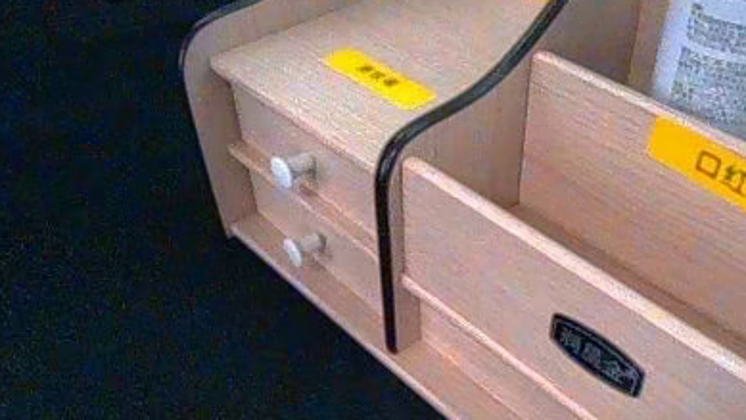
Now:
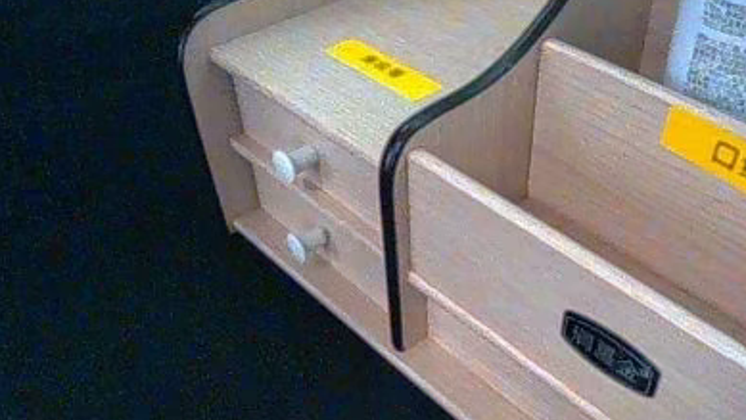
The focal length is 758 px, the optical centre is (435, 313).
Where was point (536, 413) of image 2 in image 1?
[525, 413]
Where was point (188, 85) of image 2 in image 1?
[188, 93]
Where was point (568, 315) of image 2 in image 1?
[557, 318]
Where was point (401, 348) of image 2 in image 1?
[395, 349]
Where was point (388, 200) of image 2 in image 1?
[383, 206]
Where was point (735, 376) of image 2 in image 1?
[715, 376]
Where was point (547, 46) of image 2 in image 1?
[537, 58]
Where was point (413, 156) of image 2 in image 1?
[407, 163]
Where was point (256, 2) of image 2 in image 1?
[254, 13]
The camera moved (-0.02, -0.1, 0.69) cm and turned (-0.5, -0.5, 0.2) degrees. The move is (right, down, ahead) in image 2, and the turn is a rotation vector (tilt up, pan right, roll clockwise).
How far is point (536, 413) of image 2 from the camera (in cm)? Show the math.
In image 1: (525, 413)
Lens distortion: small
Without the rotation = (525, 413) rotated by (0.5, 0.5, -0.2) degrees = (532, 406)
Shift in y = 406 - 413 = -7 px, too small to triangulate
Estimated depth ≈ 24.9 cm
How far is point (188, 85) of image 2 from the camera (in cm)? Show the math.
In image 1: (188, 93)
Lens distortion: small
Without the rotation = (188, 93) rotated by (0.5, 0.5, -0.2) degrees = (194, 87)
Shift in x = 194 - 188 = 6 px, too small to triangulate
Estimated depth ≈ 28.1 cm
